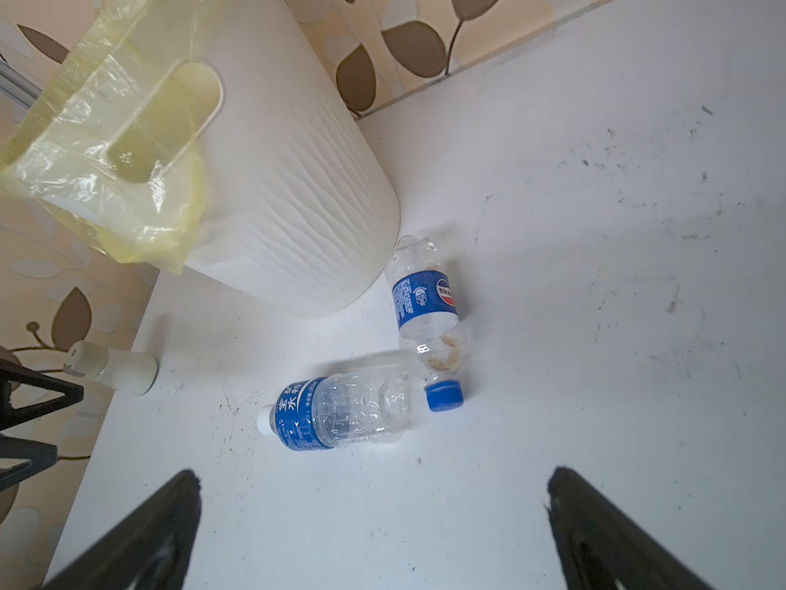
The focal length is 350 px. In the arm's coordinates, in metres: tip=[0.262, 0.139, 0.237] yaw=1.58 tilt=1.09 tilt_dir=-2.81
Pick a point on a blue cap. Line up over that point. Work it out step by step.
Blue cap: at (444, 397)
Going straight down, the gripper lands at: (529, 508)
Offset right in the picture: about -0.044 m
Offset up in the picture: about 0.074 m
Picture right, in the arm's axes = (cos(yaw), sin(yaw)) = (cos(1.58), sin(1.58)) = (-0.009, 1.000)
Picture up, in the arm's axes = (-sin(yaw), cos(yaw)) = (-1.000, -0.009)
Move = offset right * picture right + offset up * picture up = -0.044 * (-0.009, 1.000) + 0.074 * (-1.000, -0.009) = (-0.074, -0.045) m
Target = tip + move = (0.262, 0.139) + (-0.074, -0.045) = (0.188, 0.094) m
Distance to move = sqrt((-0.074)^2 + (-0.045)^2) = 0.087 m
Lined up already (within 0.02 m)? 0.087 >= 0.02, so no
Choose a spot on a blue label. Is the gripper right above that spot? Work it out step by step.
Blue label: at (295, 427)
Going straight down, the gripper lands at: (529, 508)
Offset right in the picture: about -0.183 m
Offset up in the picture: about 0.061 m
Picture right, in the arm's axes = (cos(yaw), sin(yaw)) = (cos(1.58), sin(1.58)) = (-0.009, 1.000)
Picture up, in the arm's axes = (-sin(yaw), cos(yaw)) = (-1.000, -0.009)
Move = offset right * picture right + offset up * picture up = -0.183 * (-0.009, 1.000) + 0.061 * (-1.000, -0.009) = (-0.059, -0.184) m
Target = tip + move = (0.262, 0.139) + (-0.059, -0.184) = (0.203, -0.045) m
Distance to move = sqrt((-0.059)^2 + (-0.184)^2) = 0.193 m
Lined up (within 0.02 m)? 0.193 >= 0.02, so no
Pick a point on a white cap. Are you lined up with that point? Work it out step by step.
White cap: at (264, 419)
Going straight down, the gripper lands at: (529, 508)
Offset right in the picture: about -0.268 m
Offset up in the picture: about 0.083 m
Picture right, in the arm's axes = (cos(yaw), sin(yaw)) = (cos(1.58), sin(1.58)) = (-0.009, 1.000)
Picture up, in the arm's axes = (-sin(yaw), cos(yaw)) = (-1.000, -0.009)
Move = offset right * picture right + offset up * picture up = -0.268 * (-0.009, 1.000) + 0.083 * (-1.000, -0.009) = (-0.081, -0.269) m
Target = tip + move = (0.262, 0.139) + (-0.081, -0.269) = (0.181, -0.130) m
Distance to move = sqrt((-0.081)^2 + (-0.269)^2) = 0.281 m
Lined up (within 0.02 m)? 0.281 >= 0.02, so no
